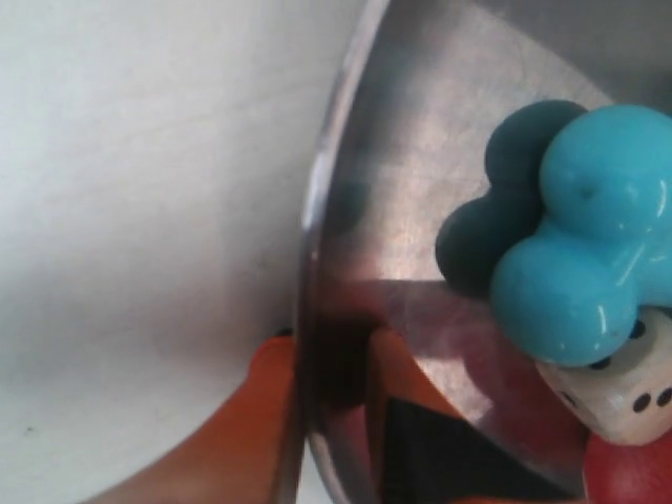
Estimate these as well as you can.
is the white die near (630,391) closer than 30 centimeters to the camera Yes
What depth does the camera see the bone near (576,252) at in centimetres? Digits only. 11.3
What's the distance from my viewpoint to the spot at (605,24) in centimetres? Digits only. 12.8
